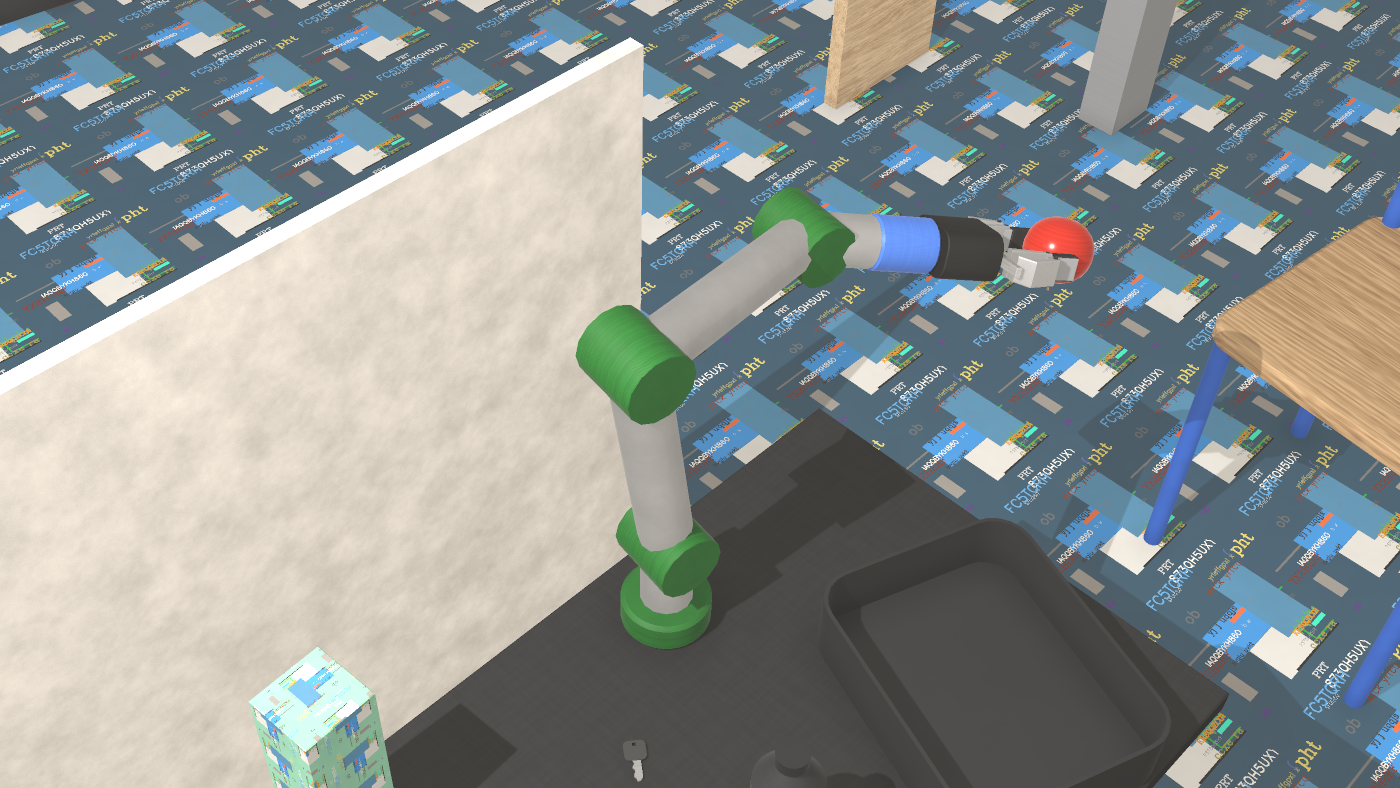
> I want the one farther from the camera, the spot at [1309, 756] or the key located at [635, 756].
the spot at [1309, 756]
> How far away does the spot at [753, 609] sit from the point where this was shot?
~1.60 metres
> Depth estimate for the spot at [163, 518], please.
~1.55 metres
> Report the depth value at the spot at [926, 672].
~1.55 metres
> What's the camera depth reading for the spot at [1338, 764]?
~2.29 metres
